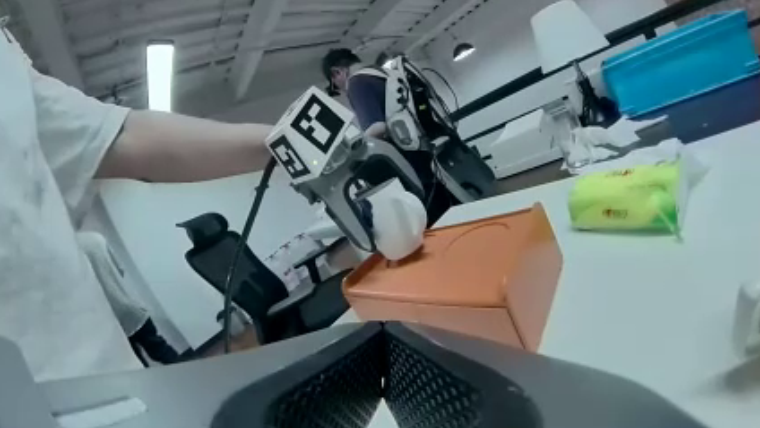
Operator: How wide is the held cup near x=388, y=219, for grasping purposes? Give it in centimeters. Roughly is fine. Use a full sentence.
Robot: To fit around the held cup near x=388, y=219, the fingers should spread 6 cm.
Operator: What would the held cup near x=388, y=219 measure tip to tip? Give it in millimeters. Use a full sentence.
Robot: A ruler laid along the held cup near x=388, y=219 would read about 95 mm.
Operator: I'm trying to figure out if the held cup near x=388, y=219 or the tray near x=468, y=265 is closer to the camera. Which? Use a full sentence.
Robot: Checking the held cup near x=388, y=219 against the tray near x=468, y=265, the one with less depth is the tray.
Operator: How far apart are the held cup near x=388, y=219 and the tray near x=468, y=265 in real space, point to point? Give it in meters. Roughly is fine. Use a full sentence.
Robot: Measured point to point, the held cup near x=388, y=219 and the tray near x=468, y=265 are 0.11 m apart.
